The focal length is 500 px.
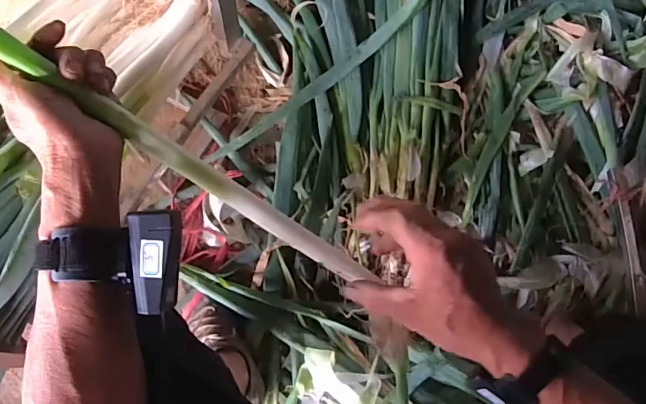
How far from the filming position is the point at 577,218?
30.98 inches

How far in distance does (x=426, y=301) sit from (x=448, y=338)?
0.032 metres

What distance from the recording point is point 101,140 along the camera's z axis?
31.5 cm

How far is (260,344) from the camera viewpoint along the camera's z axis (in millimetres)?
771

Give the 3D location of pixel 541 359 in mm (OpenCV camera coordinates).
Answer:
(158, 111, 316)

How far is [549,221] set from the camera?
82.1 centimetres

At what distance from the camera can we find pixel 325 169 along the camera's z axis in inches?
32.68

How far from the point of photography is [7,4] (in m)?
1.034

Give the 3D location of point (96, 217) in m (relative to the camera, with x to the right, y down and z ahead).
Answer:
(-0.150, 0.011, 0.304)

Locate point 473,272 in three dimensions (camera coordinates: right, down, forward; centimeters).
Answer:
(11.0, 5.1, 34.5)

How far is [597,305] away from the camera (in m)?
0.711

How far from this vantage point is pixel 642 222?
0.789 m

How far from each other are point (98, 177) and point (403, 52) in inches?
26.51

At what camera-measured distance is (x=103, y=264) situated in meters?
0.300
